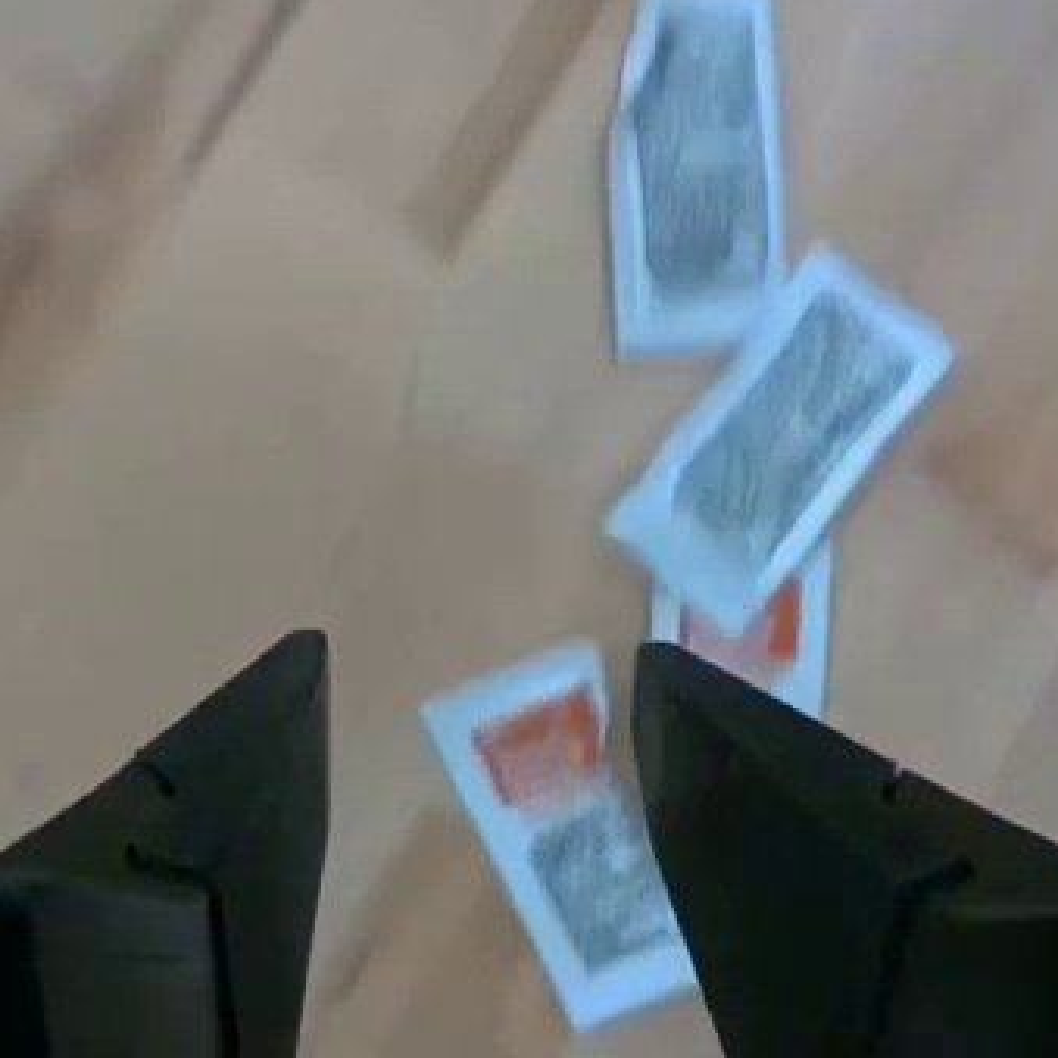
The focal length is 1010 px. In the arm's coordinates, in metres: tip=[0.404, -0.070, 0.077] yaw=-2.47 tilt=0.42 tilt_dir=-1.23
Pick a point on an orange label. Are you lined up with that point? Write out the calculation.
Orange label: pixel (541, 744)
Where the gripper would land: (410, 637)
Offset right in the image ≈ 0.023 m
Offset up in the image ≈ -0.018 m
Image right, in the arm's axes = (cos(yaw), sin(yaw)) = (cos(-2.47), sin(-2.47)) = (-0.783, -0.622)
Image up, in the arm's axes = (-sin(yaw), cos(yaw)) = (0.622, -0.783)
Move = offset right × image right + offset up × image up = 0.023 × (-0.783, -0.622) + (-0.018) × (0.622, -0.783) = (-0.029, 0.000) m
Target = tip + move = (0.404, -0.070) + (-0.029, 0.000) = (0.375, -0.070) m
Length of the move = √((-0.029)² + 0.000²) = 0.029 m
Lined up (within 0.02 m)? 0.029 ≥ 0.02, so no
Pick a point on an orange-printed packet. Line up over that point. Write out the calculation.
Orange-printed packet: pixel (778, 653)
Where the gripper would land: (410, 637)
Offset right in the image ≈ 0.064 m
Offset up in the image ≈ -0.003 m
Image right, in the arm's axes = (cos(yaw), sin(yaw)) = (cos(-2.47), sin(-2.47)) = (-0.783, -0.622)
Image up, in the arm's axes = (-sin(yaw), cos(yaw)) = (0.622, -0.783)
Move = offset right × image right + offset up × image up = 0.064 × (-0.783, -0.622) + (-0.003) × (0.622, -0.783) = (-0.052, -0.037) m
Target = tip + move = (0.404, -0.070) + (-0.052, -0.037) = (0.352, -0.107) m
Length of the move = √((-0.052)² + (-0.037)²) = 0.064 m
Already lined up (within 0.02 m)? 0.064 ≥ 0.02, so no
